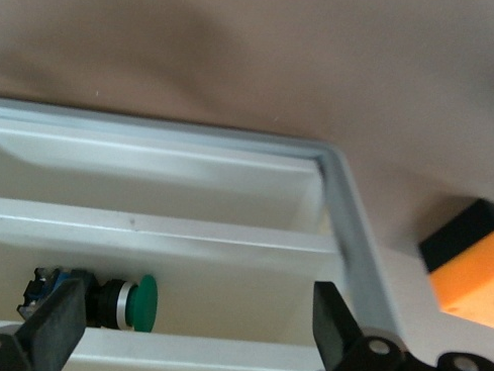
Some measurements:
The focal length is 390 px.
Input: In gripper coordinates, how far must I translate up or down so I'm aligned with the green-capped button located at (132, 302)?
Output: 0.034 m down
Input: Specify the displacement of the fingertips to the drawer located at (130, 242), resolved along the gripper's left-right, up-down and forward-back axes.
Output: 0.043 m left, 0.007 m up, 0.060 m forward
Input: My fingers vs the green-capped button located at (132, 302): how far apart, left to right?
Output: 0.045 m left
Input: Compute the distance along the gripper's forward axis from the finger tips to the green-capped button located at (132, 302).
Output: About 0.070 m
